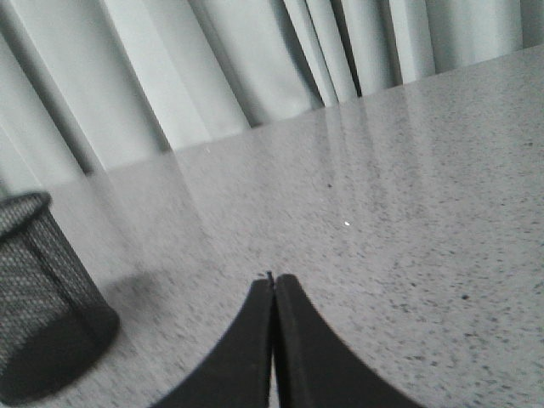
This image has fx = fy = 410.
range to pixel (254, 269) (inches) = 12
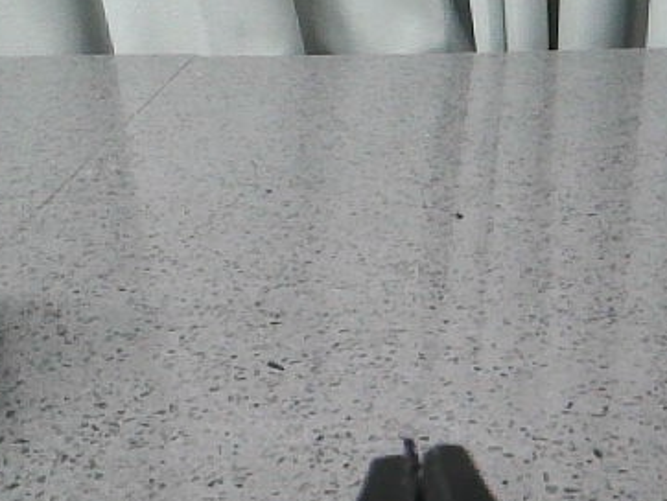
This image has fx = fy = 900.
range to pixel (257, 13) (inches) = 24
